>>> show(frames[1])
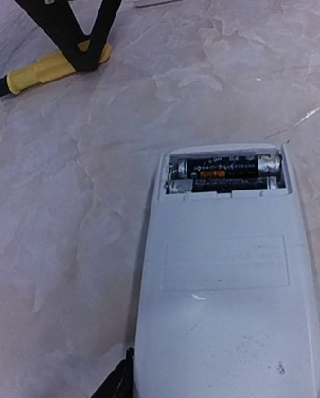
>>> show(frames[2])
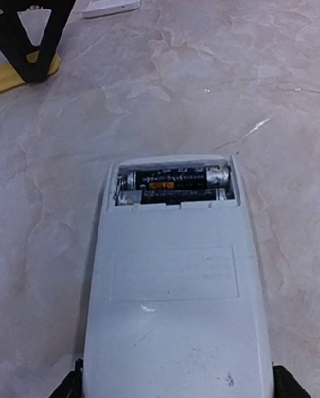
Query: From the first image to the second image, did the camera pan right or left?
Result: right
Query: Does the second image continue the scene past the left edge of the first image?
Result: no
